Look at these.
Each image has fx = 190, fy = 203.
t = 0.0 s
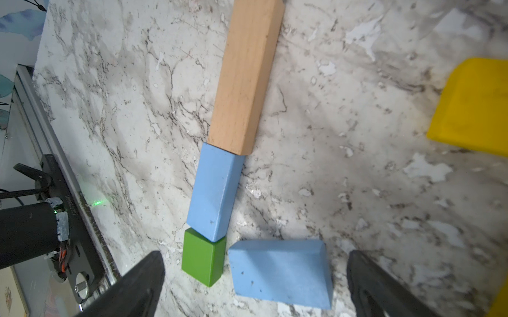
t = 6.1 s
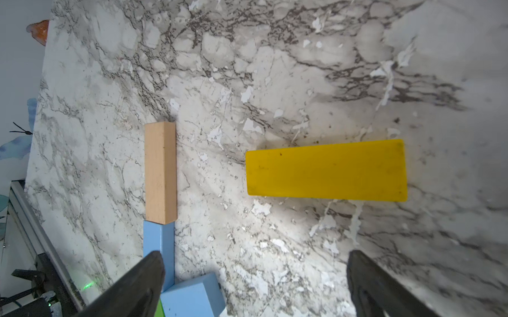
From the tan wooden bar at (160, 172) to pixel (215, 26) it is 132 mm.
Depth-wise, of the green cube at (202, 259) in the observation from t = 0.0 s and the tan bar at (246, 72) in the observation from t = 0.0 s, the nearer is the tan bar.
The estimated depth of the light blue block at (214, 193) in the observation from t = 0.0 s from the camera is 130 mm.
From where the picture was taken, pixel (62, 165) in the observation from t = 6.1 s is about 302 mm away.
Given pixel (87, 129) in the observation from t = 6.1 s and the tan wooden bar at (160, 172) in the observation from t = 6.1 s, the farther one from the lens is pixel (87, 129) in the observation from t = 6.1 s.
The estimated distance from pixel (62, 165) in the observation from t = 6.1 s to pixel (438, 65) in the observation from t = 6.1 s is 460 mm.
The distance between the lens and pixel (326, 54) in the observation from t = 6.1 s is 125 mm.
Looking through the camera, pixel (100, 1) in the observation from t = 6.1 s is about 245 mm away.
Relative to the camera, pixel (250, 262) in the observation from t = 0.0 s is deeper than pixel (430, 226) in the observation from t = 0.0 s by 28 mm.
